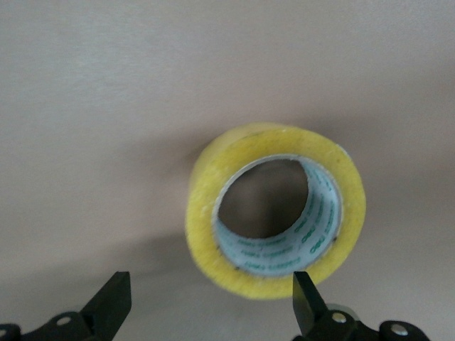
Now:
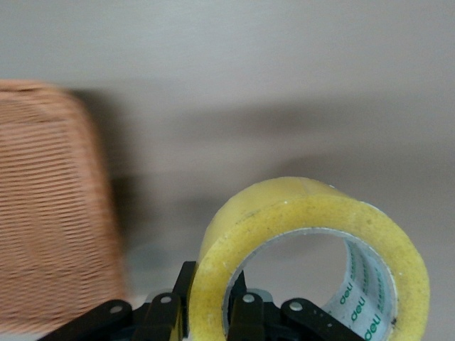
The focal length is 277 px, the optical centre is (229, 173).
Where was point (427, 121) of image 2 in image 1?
[197, 78]
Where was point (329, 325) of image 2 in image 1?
on the gripper
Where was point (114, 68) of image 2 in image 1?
out of view
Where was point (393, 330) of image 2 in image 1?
moved
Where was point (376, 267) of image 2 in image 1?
moved
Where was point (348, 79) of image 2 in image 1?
[60, 25]
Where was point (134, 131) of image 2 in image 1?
out of view
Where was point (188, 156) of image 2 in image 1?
out of view
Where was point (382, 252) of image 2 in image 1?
moved
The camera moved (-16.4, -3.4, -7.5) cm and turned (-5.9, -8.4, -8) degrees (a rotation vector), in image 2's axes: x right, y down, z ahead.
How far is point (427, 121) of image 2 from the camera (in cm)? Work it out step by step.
Same point in image 1: (197, 78)
Lens distortion: small
Without the rotation = (197, 78) rotated by (5.9, 8.4, 8) degrees = (253, 44)
Shift in x = 253 - 427 = -174 px
Pixels from centre = 253 - 229 = 24 px
Depth = (focal length * move right - pixels from centre * move ahead) / shift = (277 * (-16.4) - 24 * (-7.5)) / (-174) = (-4542.8 - (-180)) / (-174) = -4362.8 / (-174) = 25.1 cm
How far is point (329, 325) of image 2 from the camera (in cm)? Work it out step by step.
Same point in image 1: it moves with the camera, so can't triangulate
Estimated depth ≈ 9.8 cm
